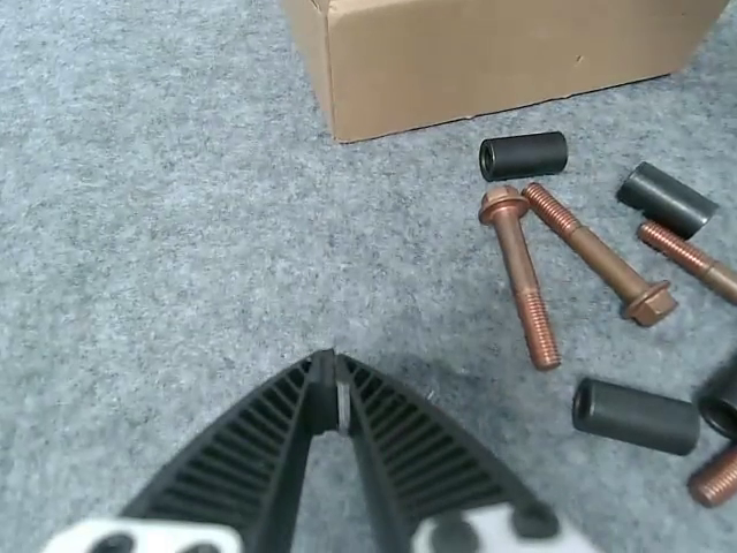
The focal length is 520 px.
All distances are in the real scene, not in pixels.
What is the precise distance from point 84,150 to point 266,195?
0.296ft

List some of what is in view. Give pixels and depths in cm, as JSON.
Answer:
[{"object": "worktop", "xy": [174, 230], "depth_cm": 21.9}]

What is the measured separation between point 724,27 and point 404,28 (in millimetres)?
224

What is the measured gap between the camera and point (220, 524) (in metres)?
0.079

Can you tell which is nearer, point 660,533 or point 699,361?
point 660,533

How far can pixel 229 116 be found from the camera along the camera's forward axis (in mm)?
255

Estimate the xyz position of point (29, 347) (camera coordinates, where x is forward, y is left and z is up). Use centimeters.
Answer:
(19.2, 12.4, -2.6)

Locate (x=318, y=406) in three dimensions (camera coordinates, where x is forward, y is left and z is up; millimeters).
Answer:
(119, 11, -29)

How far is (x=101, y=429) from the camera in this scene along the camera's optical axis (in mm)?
178

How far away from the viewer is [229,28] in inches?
11.44

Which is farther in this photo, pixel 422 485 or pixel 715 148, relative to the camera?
pixel 715 148

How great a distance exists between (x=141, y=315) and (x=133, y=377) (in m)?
0.025

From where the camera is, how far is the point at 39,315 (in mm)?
198

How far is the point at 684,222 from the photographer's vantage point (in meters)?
0.210

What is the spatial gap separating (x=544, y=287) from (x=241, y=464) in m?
0.152

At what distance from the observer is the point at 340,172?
23.8 centimetres

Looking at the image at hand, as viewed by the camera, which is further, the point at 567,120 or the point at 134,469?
the point at 567,120

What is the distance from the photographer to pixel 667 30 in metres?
0.234
